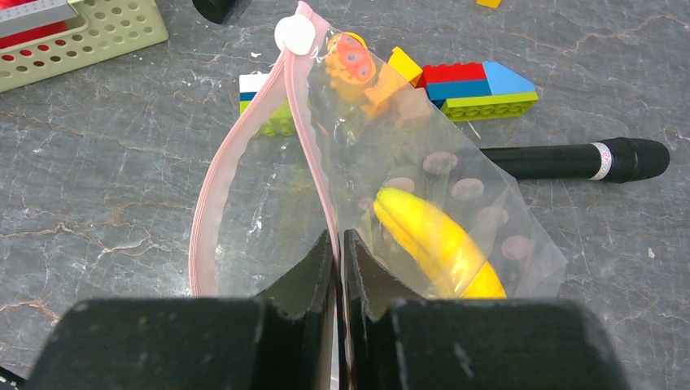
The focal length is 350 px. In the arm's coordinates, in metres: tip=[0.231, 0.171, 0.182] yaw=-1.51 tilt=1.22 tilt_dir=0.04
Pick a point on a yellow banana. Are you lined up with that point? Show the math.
Yellow banana: at (427, 233)
Spot straight below the gripper: (328, 277)
Error right in the image: about 0.090 m
Error up in the image: about 0.039 m
Image right, in the arm's axes = (cos(yaw), sin(yaw)) = (cos(-1.51), sin(-1.51)) = (0.061, -0.998)
Image up, in the arm's axes = (-sin(yaw), cos(yaw)) = (0.998, 0.061)
Move = error right * image right + error up * image up = 0.090 * (0.061, -0.998) + 0.039 * (0.998, 0.061) = (0.044, -0.087) m
Goal = tip + move = (0.231, 0.171) + (0.044, -0.087) = (0.275, 0.084) m
Distance to move = sqrt(0.044^2 + (-0.087)^2) = 0.097 m
Lined up (within 0.02 m)? 0.097 >= 0.02, so no
